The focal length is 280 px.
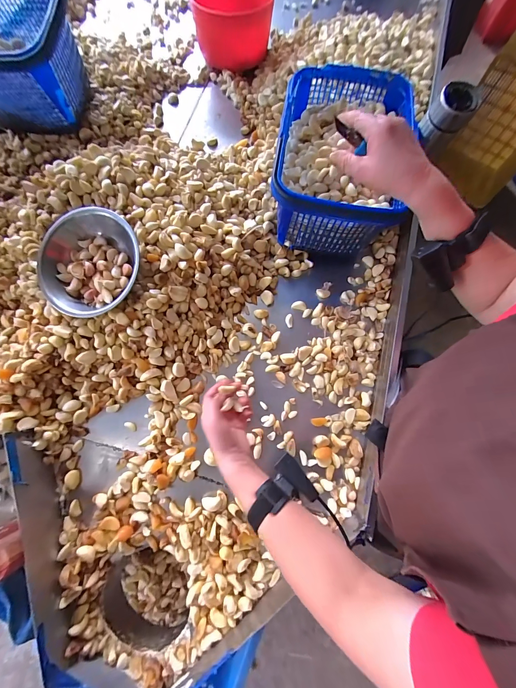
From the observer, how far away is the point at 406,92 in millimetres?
501

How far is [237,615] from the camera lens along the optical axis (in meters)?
0.439

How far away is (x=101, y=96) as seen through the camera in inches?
26.69

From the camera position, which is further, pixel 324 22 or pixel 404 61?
pixel 324 22

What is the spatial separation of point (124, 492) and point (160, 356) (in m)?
0.239

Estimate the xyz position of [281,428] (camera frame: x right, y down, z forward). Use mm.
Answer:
(44, 155, 519)

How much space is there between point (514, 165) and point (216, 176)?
1.516 m

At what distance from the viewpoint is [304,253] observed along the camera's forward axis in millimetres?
610

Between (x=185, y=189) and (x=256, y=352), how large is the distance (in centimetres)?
36.2

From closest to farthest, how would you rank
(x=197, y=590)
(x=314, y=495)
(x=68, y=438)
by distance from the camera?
(x=314, y=495), (x=197, y=590), (x=68, y=438)

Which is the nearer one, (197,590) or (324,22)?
(197,590)

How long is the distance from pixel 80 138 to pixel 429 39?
0.883 meters

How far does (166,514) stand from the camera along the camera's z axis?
491 millimetres

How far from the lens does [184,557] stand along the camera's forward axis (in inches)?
18.50

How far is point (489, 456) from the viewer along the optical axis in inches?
7.22

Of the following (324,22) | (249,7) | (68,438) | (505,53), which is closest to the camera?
(68,438)

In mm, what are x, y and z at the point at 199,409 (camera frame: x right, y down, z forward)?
(-109, 123, 525)

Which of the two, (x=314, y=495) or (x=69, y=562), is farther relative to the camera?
(x=69, y=562)

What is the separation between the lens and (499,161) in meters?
1.325

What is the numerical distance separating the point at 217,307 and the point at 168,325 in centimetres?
10.5

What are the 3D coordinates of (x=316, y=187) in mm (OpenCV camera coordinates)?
(103, -275, 497)

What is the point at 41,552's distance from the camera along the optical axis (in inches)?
18.33

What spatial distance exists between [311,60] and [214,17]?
227 millimetres
